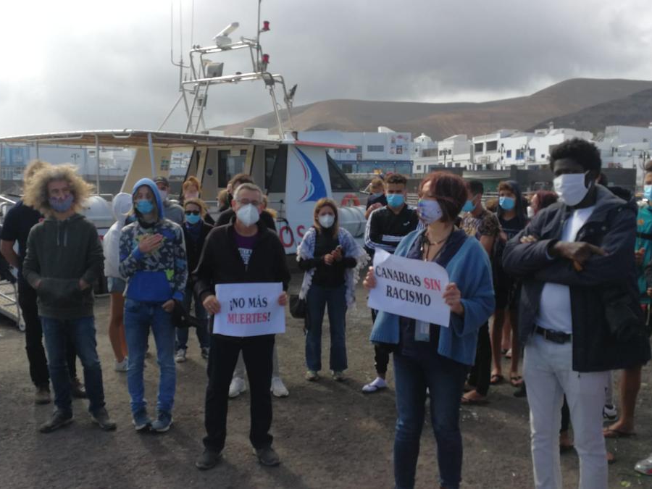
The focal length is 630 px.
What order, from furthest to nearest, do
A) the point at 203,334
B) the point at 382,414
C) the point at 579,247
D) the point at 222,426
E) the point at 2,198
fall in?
the point at 2,198, the point at 203,334, the point at 382,414, the point at 222,426, the point at 579,247

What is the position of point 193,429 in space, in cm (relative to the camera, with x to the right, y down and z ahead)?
(-102, 142, 485)

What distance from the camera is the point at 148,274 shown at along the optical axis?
4.66 m

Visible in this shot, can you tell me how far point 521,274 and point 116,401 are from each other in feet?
12.3

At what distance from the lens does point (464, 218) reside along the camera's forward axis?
5.83m

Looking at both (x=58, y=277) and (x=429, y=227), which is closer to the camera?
(x=429, y=227)

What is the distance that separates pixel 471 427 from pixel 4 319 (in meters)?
6.55

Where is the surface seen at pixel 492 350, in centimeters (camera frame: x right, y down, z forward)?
(155, 99, 593)

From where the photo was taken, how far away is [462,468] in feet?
13.8

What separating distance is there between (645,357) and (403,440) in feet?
4.23

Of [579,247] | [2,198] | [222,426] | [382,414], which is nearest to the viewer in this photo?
[579,247]

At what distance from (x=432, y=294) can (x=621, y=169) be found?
65.3 m

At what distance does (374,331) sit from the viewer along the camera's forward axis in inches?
137

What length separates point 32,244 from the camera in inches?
190

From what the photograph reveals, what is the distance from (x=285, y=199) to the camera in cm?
1192

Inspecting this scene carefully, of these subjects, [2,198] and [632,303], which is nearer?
[632,303]

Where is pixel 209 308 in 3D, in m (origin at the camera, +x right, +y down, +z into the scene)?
(-0.76, 0.41, 4.10)

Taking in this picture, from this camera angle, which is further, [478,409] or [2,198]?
[2,198]

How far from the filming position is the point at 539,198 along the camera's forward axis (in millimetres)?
5410

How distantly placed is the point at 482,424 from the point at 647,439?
1166 mm

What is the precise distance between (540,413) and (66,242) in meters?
3.52

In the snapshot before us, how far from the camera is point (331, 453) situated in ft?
14.6

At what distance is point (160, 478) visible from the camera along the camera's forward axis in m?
4.05
